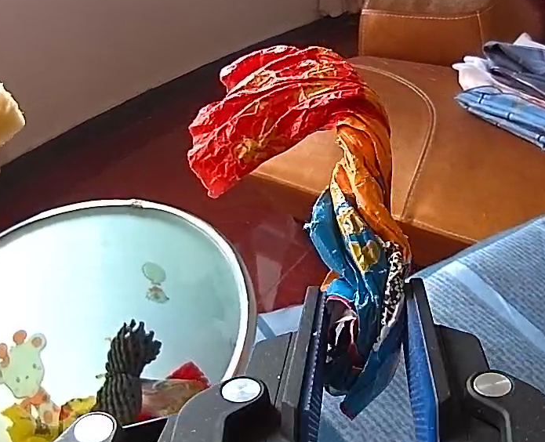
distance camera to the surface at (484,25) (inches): 40
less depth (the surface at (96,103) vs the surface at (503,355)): surface at (503,355)
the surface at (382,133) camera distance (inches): 6
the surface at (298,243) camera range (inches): 48
